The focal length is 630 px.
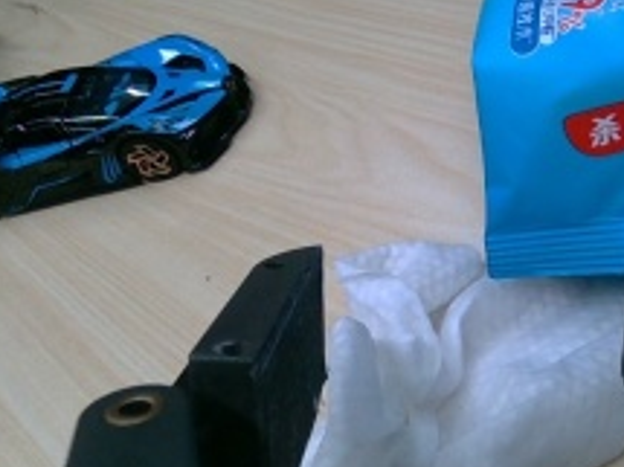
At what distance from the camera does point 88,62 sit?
0.368 m

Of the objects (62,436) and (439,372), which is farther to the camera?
(62,436)

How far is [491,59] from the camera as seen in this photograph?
0.132 m

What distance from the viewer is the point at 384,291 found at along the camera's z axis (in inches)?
6.34

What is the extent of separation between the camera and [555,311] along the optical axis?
0.154m

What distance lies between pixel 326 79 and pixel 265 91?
0.095 ft

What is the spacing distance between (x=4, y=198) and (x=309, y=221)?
0.469 ft

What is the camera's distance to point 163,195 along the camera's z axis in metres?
0.259

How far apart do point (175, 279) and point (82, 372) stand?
0.133 ft

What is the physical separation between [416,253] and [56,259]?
0.155 meters

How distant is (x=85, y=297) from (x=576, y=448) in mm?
177

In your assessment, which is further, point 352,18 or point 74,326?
point 352,18

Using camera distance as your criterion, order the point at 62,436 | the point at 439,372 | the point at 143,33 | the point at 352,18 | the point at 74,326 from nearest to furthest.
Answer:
the point at 439,372, the point at 62,436, the point at 74,326, the point at 352,18, the point at 143,33

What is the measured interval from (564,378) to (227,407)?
86 mm

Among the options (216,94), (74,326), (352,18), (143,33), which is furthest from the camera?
(143,33)

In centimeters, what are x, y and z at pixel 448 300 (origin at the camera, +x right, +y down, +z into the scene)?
(3.6, 1.8, 16.2)

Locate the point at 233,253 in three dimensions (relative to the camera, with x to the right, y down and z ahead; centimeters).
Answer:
(-2.5, 0.7, 22.1)

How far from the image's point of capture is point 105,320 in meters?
0.226

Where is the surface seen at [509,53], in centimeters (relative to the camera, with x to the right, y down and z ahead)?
(4.2, -3.9, 13.1)

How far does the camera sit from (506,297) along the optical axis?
15.8cm

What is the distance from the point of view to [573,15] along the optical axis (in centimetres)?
12.8

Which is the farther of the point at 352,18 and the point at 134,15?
the point at 134,15

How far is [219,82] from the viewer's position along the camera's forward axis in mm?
266
